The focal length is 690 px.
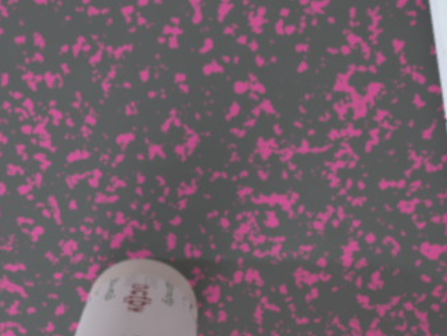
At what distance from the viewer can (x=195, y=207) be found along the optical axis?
0.878 ft

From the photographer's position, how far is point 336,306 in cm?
28.1

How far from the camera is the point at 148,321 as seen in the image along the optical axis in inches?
8.91

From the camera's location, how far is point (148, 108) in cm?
25.7

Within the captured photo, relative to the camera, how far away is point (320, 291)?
0.916 ft

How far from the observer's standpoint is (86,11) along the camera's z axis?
24.6 cm

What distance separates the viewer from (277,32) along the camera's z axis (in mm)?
250

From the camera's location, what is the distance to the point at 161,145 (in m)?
0.26

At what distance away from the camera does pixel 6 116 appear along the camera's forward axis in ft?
0.84
